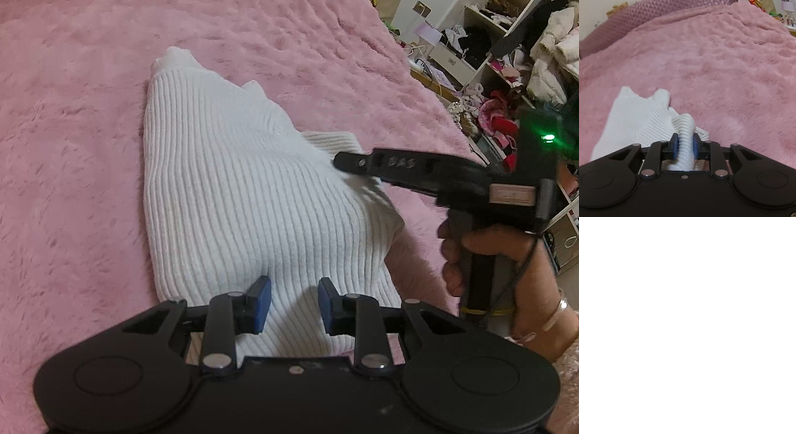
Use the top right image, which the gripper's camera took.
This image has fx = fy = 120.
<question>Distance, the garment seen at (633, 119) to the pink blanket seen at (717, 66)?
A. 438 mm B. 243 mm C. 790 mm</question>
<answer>B</answer>
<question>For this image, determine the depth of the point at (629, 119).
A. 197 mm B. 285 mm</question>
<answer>A</answer>
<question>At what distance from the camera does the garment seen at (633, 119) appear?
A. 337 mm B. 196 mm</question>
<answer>B</answer>
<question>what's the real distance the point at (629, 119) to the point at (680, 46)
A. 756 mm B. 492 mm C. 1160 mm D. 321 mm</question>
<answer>B</answer>
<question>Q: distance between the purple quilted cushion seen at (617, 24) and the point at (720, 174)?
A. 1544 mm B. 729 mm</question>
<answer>A</answer>
